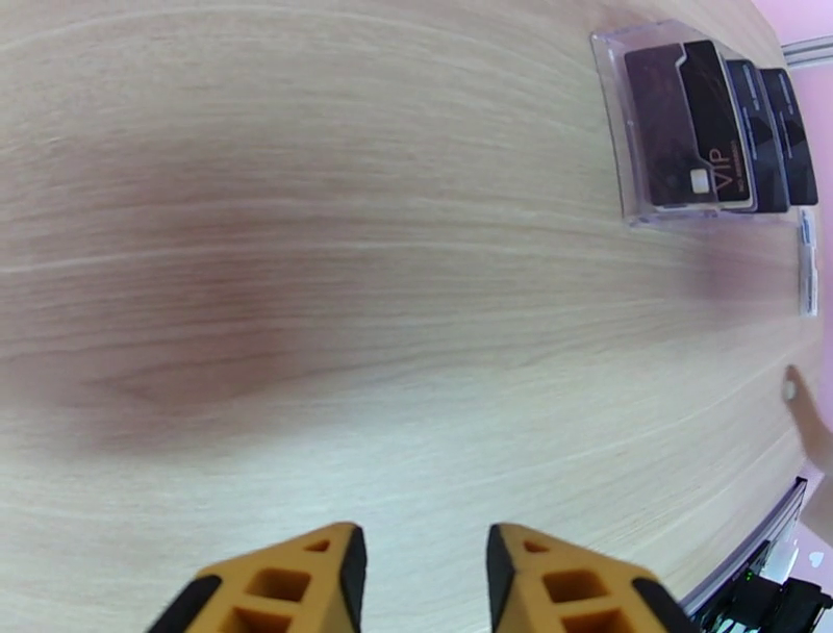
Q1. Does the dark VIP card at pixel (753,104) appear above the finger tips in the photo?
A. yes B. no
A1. A. yes

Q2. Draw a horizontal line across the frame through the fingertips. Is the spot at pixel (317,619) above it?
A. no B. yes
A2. A. no

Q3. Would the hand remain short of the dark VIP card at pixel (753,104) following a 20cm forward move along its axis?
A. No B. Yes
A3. A. No

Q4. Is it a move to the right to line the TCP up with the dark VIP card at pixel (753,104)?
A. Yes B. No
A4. A. Yes

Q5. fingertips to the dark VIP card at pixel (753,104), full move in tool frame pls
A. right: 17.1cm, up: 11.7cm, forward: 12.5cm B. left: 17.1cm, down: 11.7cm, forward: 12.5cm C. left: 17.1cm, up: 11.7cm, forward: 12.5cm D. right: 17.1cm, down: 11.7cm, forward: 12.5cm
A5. A. right: 17.1cm, up: 11.7cm, forward: 12.5cm

